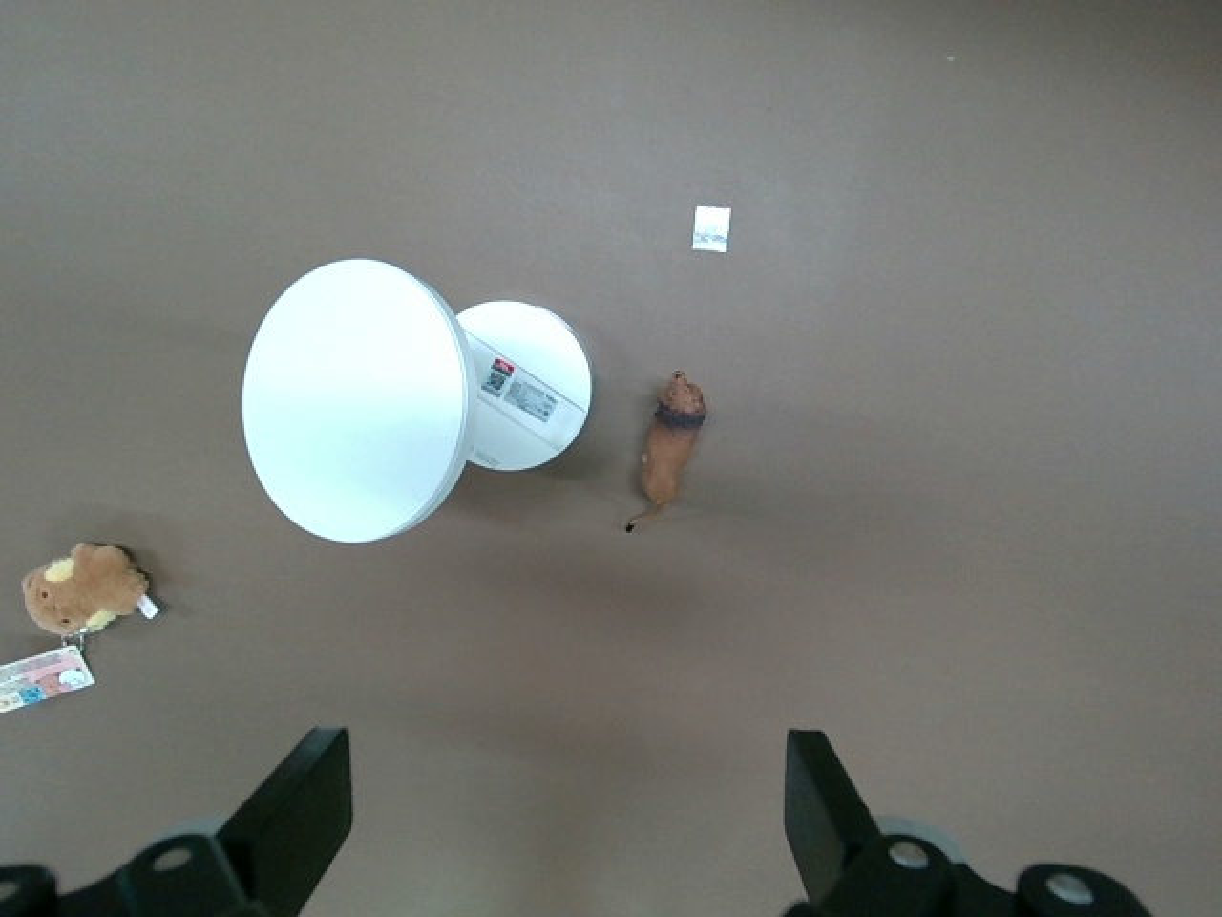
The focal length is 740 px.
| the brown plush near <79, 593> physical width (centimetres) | 8 |
